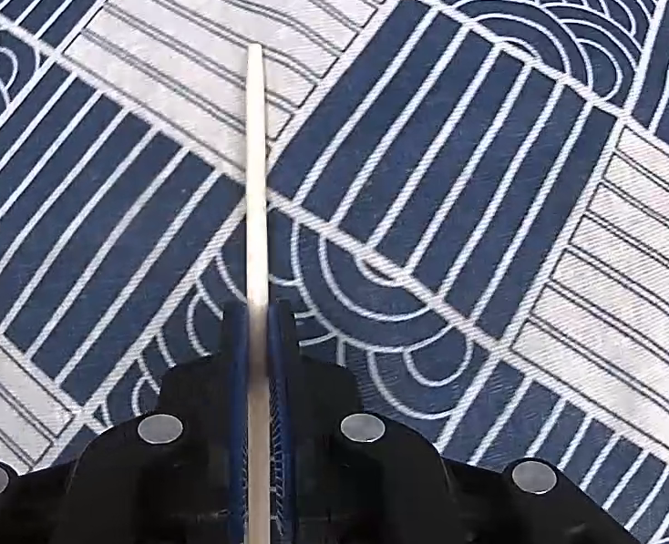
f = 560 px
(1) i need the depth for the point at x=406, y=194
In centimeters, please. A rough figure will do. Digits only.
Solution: 14
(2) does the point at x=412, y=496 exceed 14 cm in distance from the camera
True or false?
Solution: False.
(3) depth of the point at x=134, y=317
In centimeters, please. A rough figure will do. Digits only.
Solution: 13
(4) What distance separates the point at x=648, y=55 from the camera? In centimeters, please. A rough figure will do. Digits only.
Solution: 15
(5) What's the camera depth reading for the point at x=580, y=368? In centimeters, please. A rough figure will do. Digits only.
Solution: 13
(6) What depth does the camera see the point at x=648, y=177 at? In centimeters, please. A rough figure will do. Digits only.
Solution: 14
